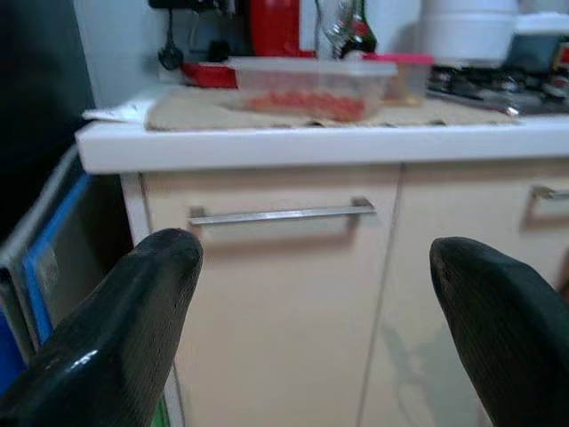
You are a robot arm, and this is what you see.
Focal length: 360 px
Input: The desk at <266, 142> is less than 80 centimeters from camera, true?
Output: yes
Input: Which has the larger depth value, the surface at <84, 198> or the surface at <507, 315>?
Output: the surface at <84, 198>
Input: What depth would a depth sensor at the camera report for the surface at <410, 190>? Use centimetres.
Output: roughly 44.4 centimeters
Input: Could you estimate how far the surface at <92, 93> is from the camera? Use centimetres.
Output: roughly 84.0 centimeters
